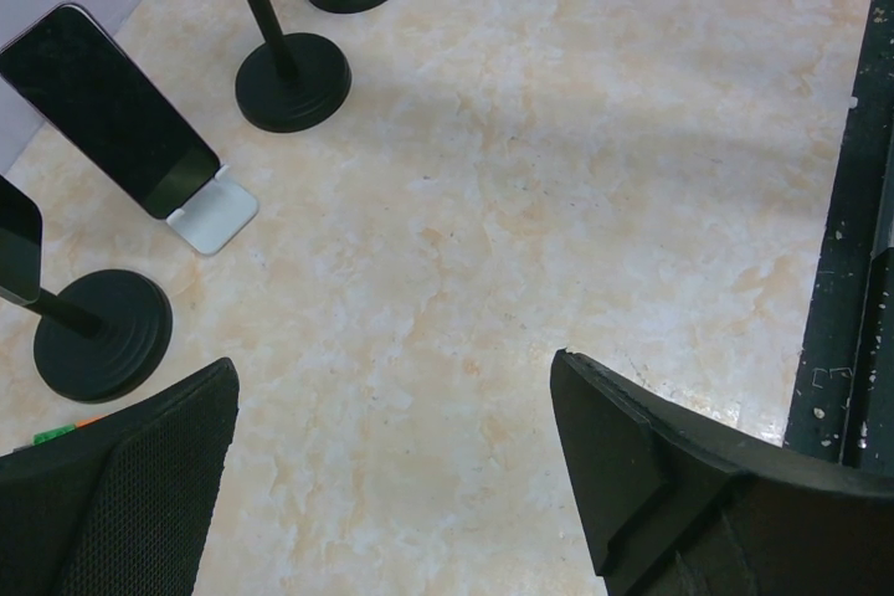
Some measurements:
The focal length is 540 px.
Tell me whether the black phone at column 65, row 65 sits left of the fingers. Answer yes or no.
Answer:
Yes
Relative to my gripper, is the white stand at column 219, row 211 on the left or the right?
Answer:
Left
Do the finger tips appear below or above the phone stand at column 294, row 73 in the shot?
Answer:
Below
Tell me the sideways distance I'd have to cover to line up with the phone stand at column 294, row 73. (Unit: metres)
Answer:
Left: 0.100 meters
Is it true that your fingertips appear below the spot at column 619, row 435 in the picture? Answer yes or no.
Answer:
No
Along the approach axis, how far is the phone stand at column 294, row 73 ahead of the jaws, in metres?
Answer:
About 0.402 meters
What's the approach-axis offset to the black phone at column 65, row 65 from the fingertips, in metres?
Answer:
About 0.269 meters
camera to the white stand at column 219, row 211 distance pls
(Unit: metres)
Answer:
About 0.466 meters
